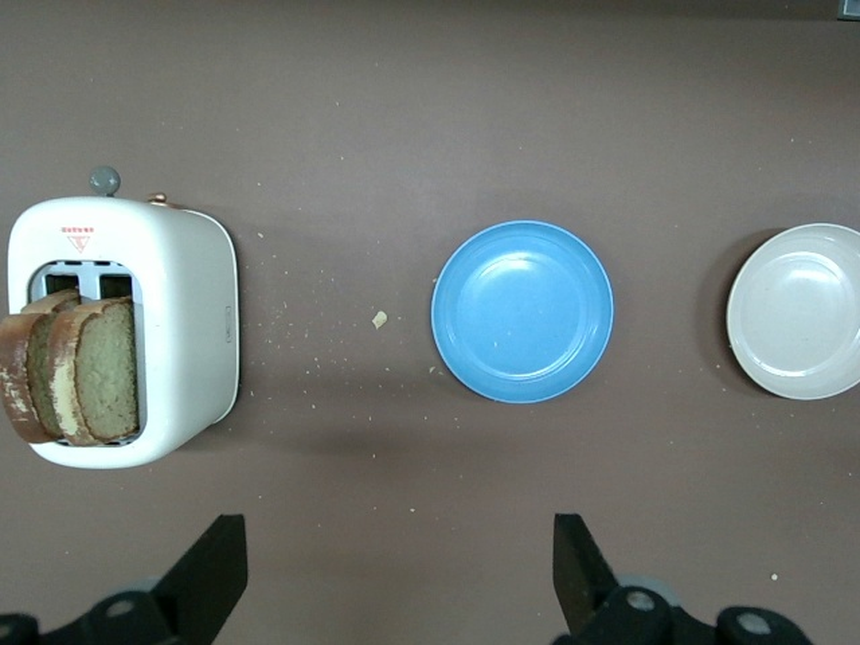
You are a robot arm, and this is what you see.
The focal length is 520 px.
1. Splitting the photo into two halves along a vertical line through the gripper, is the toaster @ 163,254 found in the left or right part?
left
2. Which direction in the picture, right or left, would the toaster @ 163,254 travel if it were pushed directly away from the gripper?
left
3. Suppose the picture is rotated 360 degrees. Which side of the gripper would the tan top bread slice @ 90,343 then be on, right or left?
left
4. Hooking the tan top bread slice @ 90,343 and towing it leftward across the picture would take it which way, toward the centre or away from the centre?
away from the centre
